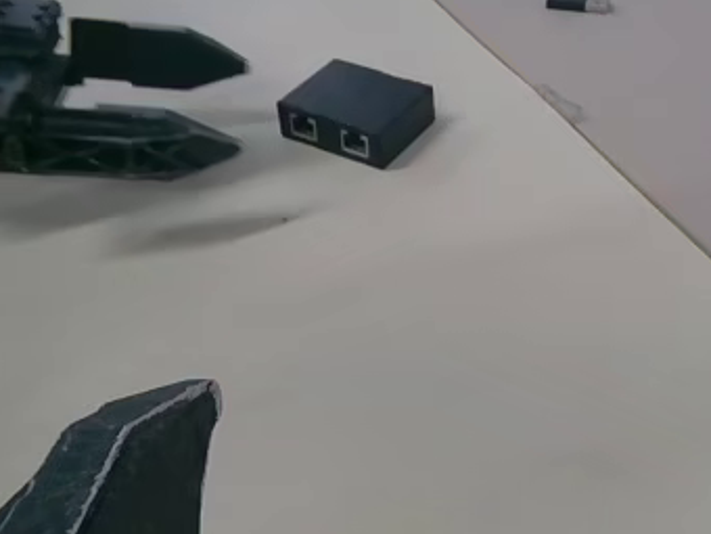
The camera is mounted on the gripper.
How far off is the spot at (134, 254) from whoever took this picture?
31.6 centimetres
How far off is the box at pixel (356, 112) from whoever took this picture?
35.5 centimetres
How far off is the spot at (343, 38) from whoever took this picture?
43.8 centimetres
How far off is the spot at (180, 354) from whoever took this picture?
27.7 centimetres
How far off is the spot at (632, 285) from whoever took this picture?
28.6 centimetres
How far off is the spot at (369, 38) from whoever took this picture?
43.6 centimetres
